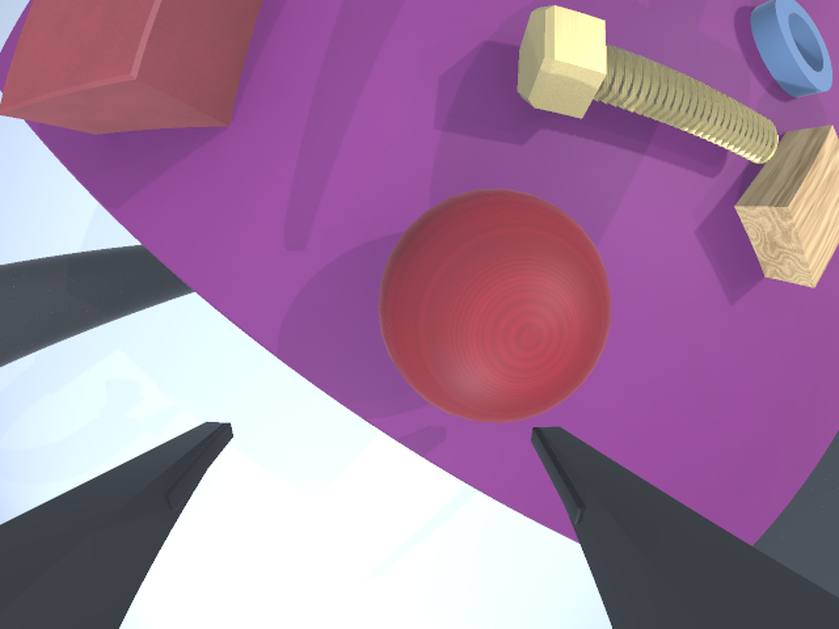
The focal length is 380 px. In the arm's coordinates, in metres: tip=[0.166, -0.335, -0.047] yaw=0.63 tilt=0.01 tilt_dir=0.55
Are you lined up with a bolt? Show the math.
Bolt: pixel (632, 80)
Spot straight below the gripper: (383, 393)
Offset right in the picture ~ 0.073 m
Offset up in the picture ~ 0.102 m
Picture right, in the arm's axes = (cos(yaw), sin(yaw)) = (cos(0.63), sin(0.63)) = (0.808, 0.589)
Picture up, in the arm's axes = (-sin(yaw), cos(yaw)) = (-0.589, 0.808)
Move = offset right * picture right + offset up * picture up = 0.073 * (0.808, 0.589) + 0.102 * (-0.589, 0.808) = (-0.001, 0.125) m
Goal = tip + move = (0.166, -0.335) + (-0.001, 0.125) = (0.165, -0.210) m
Distance to move = sqrt((-0.001)**2 + 0.125**2) = 0.125 m
Lined up (within 0.02 m)? 0.125 >= 0.02, so no
